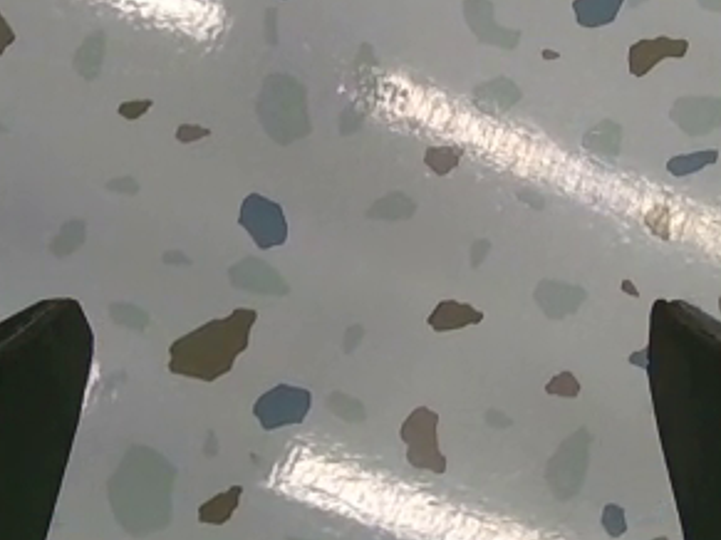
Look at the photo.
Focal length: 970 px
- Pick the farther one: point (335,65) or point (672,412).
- point (335,65)
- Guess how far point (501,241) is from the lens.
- 0.274 m
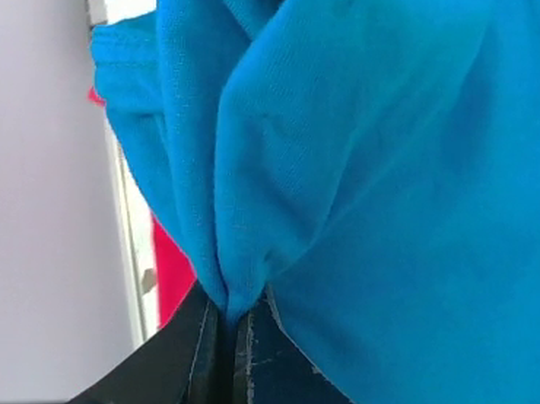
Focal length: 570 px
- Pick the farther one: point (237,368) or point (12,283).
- point (12,283)
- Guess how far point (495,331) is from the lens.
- 0.169 m
